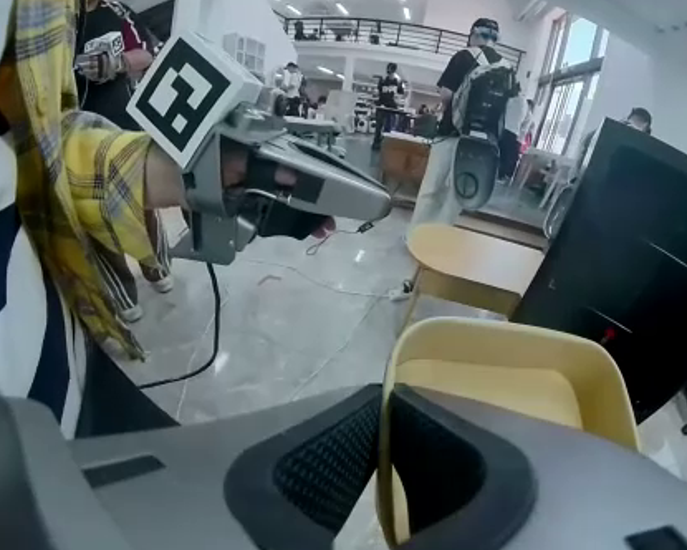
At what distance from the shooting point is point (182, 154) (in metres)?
0.131

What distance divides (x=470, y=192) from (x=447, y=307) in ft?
2.066

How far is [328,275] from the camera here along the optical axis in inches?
49.69

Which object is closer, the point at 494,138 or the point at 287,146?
the point at 287,146

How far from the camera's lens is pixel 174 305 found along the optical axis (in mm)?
1029

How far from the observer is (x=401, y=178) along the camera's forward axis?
1.865 m

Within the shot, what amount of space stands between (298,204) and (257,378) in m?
0.816

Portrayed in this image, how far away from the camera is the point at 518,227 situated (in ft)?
6.820

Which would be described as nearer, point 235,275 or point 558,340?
point 558,340

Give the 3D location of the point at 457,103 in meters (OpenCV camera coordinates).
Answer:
(0.543, -0.870, 1.015)

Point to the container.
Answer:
(522,388)

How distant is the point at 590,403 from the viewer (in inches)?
4.33

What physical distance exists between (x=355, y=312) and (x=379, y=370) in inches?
11.41

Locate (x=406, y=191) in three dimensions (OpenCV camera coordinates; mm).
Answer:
(499, -685, 1924)

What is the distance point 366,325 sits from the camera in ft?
3.360

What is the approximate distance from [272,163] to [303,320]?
36.38 inches

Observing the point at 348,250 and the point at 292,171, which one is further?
the point at 348,250

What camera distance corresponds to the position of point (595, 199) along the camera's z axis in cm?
25.9

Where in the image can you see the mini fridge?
[671, 282]
